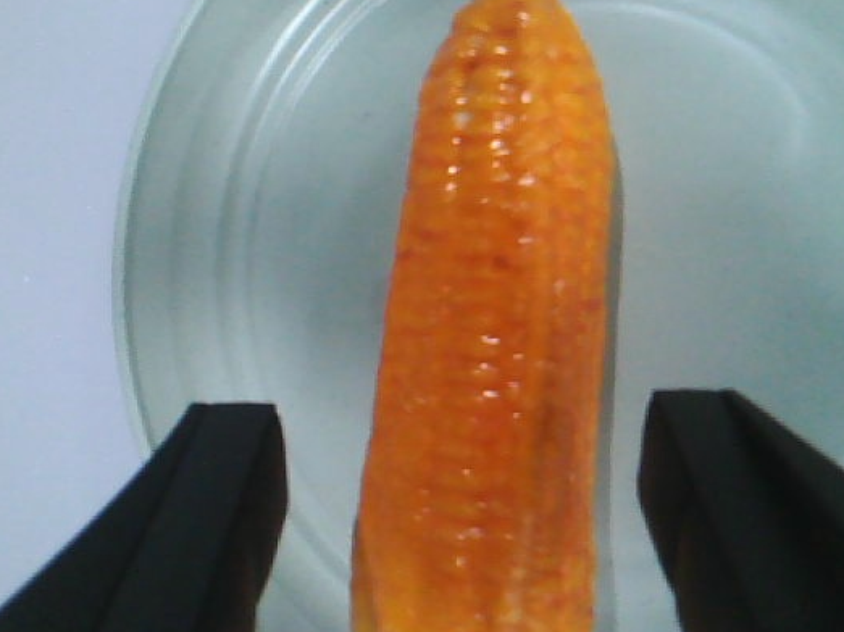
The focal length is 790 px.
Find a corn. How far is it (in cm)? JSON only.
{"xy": [475, 552], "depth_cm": 12.9}
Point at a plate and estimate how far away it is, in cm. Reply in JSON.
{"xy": [773, 20], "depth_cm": 15.6}
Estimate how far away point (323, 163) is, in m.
0.185
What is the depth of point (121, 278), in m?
0.180
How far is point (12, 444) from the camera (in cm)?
22.5
